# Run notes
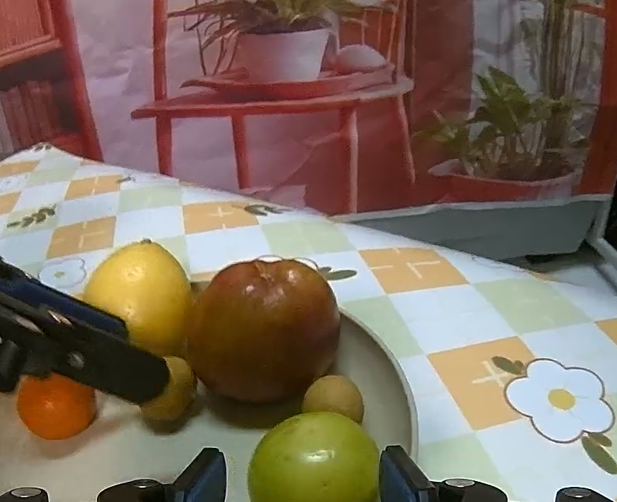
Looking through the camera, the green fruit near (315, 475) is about 6.4 inches away.
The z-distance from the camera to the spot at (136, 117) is 32.6 inches.
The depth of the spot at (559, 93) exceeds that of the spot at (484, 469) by 28.5 inches.
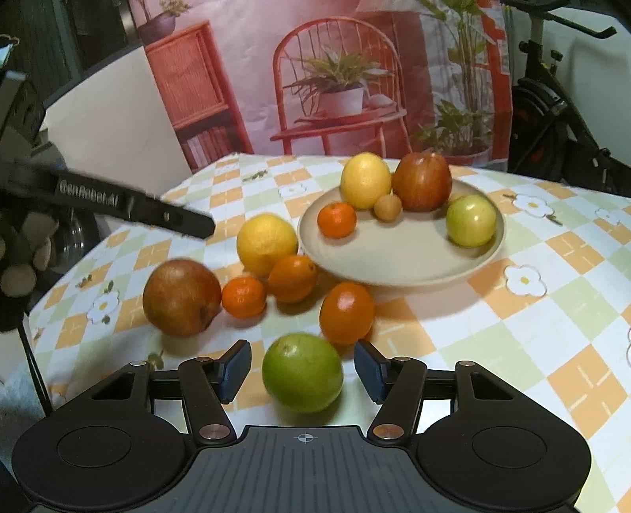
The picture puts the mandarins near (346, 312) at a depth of 7.2 inches.
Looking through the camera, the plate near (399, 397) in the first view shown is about 8.2 inches away.
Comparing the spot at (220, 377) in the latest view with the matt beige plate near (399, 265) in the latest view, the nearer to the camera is the spot at (220, 377) in the latest view.
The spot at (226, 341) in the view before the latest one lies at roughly 8.5 inches from the camera.
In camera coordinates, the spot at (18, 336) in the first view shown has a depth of 4.7 inches.
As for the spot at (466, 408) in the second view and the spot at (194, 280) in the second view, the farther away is the spot at (194, 280) in the second view.
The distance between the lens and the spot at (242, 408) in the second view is 6.7 inches.
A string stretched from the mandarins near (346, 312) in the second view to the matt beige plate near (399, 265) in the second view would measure 3.4 inches.
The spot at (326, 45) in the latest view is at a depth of 28.5 inches.
